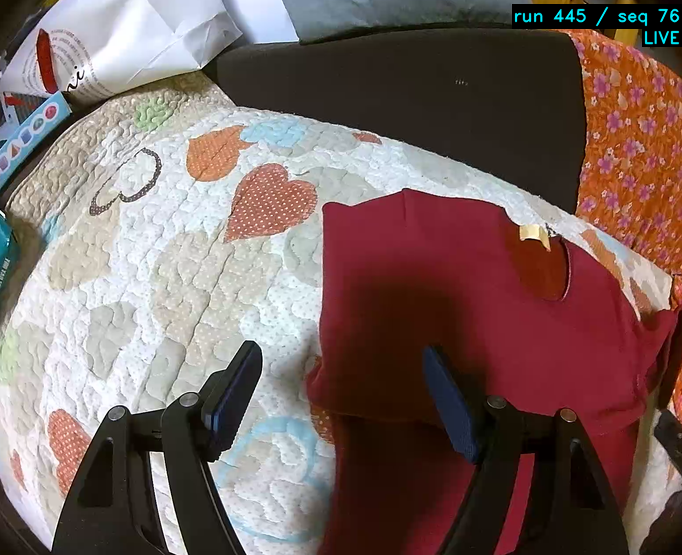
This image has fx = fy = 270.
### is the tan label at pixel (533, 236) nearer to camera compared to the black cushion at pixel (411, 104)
Yes

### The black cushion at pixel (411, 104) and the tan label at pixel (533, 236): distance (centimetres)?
22.9

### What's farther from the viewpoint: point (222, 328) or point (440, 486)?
point (222, 328)

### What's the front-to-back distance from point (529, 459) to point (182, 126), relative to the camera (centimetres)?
17.2

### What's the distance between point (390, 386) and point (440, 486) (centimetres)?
7.9

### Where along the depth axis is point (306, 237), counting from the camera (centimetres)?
22.7

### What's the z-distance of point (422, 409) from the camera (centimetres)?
15.1

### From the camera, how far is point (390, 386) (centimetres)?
15.7

